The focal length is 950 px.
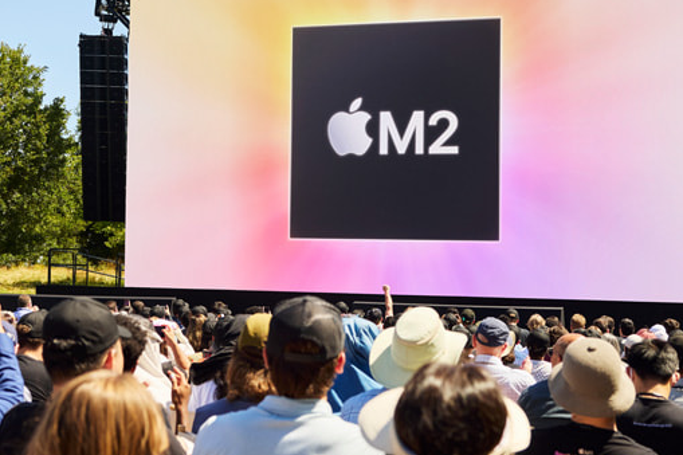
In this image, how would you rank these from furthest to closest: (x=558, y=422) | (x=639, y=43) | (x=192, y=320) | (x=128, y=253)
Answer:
1. (x=128, y=253)
2. (x=639, y=43)
3. (x=192, y=320)
4. (x=558, y=422)

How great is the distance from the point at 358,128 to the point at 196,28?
3017 millimetres

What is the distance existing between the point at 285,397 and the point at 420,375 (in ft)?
3.11

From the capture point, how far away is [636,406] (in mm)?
3365

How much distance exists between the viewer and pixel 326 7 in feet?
44.2

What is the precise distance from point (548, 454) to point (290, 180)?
1089cm

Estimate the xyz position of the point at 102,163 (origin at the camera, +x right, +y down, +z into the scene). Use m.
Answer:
(-3.88, -1.05, 15.56)

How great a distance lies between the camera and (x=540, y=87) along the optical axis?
12.5 m

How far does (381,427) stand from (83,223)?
24704mm

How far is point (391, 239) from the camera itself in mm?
12953

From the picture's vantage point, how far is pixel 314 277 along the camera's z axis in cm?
1337

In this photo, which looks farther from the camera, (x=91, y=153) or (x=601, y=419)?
(x=91, y=153)

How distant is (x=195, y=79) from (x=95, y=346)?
11.9 metres

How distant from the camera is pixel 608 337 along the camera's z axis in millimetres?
5312

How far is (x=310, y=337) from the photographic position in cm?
242

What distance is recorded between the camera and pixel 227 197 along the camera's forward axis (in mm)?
13905

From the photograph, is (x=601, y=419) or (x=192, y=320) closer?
(x=601, y=419)

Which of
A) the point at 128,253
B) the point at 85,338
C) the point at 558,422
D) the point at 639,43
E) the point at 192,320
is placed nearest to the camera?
the point at 85,338

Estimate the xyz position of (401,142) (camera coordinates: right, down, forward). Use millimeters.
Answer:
(826, -1158, 12973)

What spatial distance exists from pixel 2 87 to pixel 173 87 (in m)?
11.2

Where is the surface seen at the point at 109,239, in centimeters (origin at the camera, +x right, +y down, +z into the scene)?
(-803, 40, 3329)

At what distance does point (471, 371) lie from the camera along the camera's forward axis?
1484 millimetres

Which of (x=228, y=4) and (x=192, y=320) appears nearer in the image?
(x=192, y=320)
